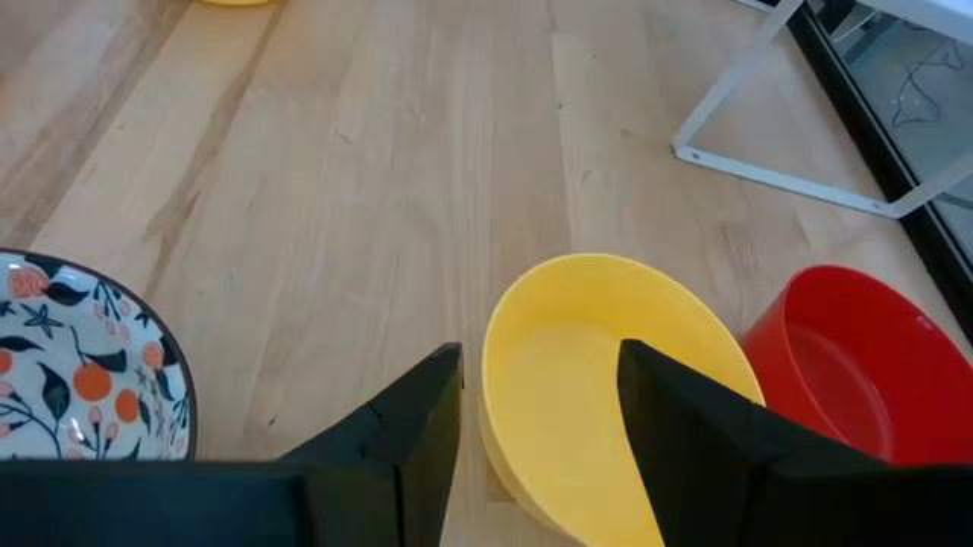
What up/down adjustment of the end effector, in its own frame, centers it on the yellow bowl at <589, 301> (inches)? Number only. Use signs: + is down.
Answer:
+1.4
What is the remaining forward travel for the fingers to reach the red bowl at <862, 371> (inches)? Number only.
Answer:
5.9
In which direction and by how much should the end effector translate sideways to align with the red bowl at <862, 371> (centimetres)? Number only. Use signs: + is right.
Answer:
+20.6
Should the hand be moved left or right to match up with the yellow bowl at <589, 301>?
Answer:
right
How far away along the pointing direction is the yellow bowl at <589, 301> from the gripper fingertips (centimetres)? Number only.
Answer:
11.4
